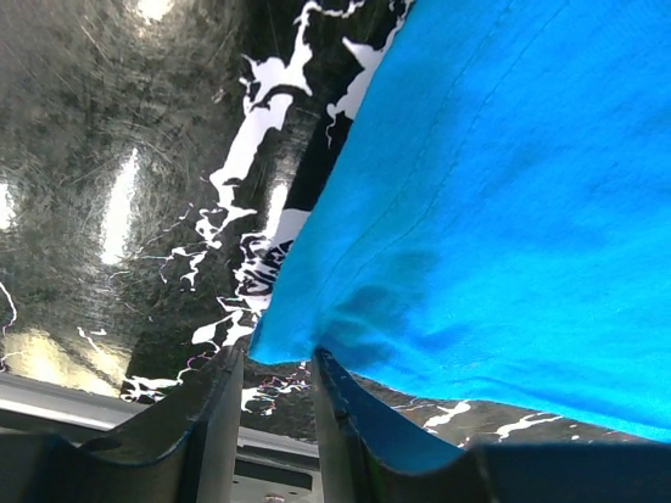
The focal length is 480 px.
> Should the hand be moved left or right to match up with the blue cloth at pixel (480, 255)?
The blue cloth at pixel (480, 255) lies to the gripper's right.
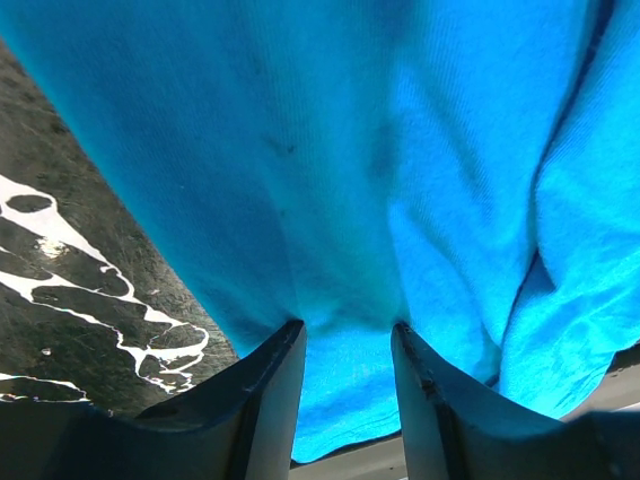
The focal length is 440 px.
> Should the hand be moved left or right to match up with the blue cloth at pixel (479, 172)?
The blue cloth at pixel (479, 172) lies to the gripper's right.
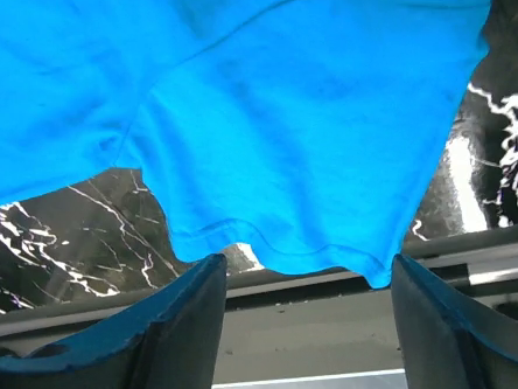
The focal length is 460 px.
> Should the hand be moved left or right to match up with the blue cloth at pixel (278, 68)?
The blue cloth at pixel (278, 68) lies to the gripper's left.
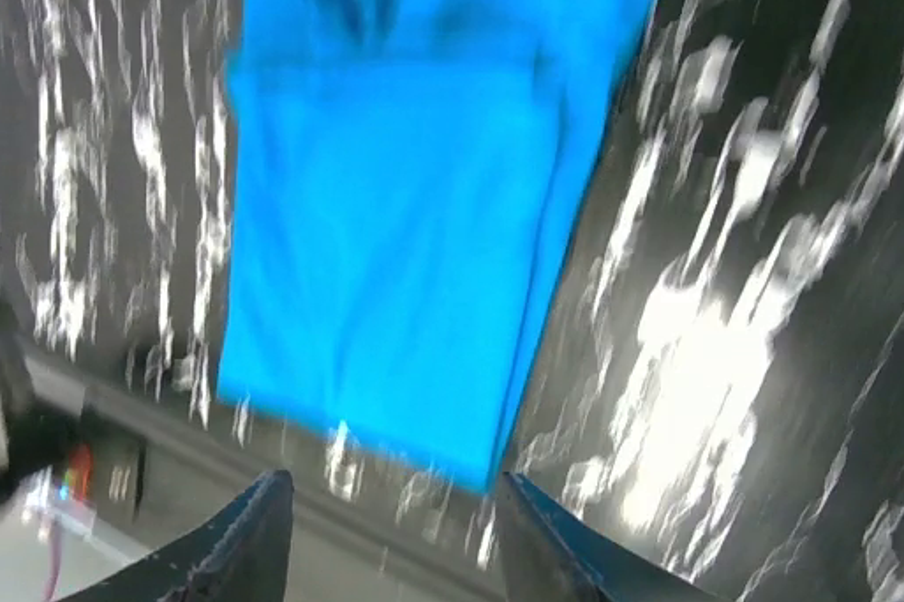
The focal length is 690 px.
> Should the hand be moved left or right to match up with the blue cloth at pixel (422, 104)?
The blue cloth at pixel (422, 104) lies to the gripper's right.
